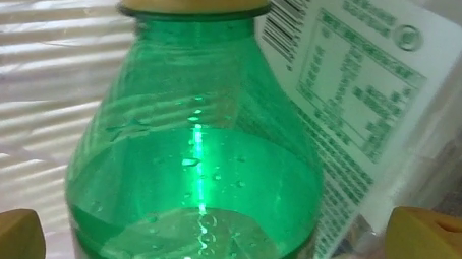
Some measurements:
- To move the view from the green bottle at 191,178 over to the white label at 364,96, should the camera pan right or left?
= right
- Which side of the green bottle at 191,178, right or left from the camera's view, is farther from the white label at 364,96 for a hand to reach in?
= left
